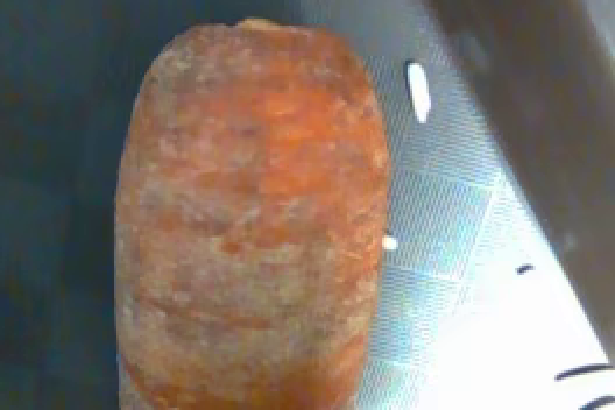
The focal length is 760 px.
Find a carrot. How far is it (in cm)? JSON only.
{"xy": [252, 159], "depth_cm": 6.7}
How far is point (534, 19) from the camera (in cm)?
7.6
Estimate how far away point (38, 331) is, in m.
0.096
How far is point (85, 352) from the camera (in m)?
0.097
